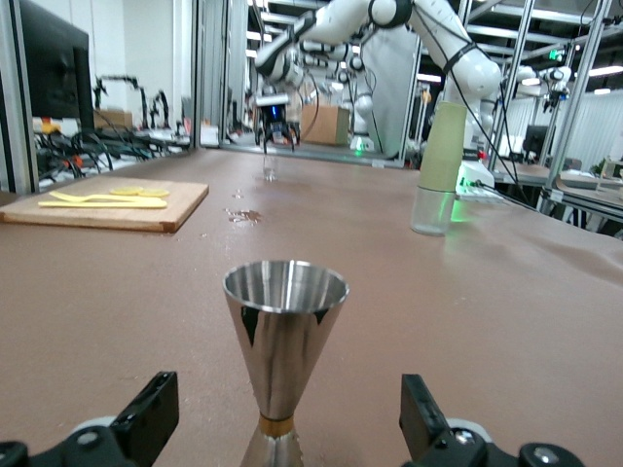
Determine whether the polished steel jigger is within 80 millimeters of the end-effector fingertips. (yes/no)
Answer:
yes
